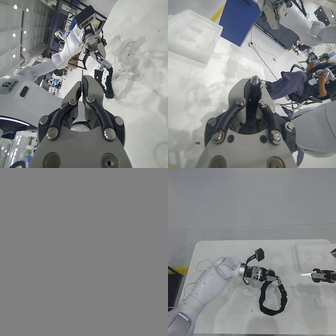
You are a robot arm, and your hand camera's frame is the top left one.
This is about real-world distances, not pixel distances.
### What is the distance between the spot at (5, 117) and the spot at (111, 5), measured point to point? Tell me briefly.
3045 millimeters or so.

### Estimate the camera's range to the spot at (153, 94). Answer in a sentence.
The depth is 231 millimeters.

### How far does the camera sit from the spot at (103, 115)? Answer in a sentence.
That's 68 millimeters.

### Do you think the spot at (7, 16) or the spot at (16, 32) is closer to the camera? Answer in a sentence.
The closer one is the spot at (7, 16).

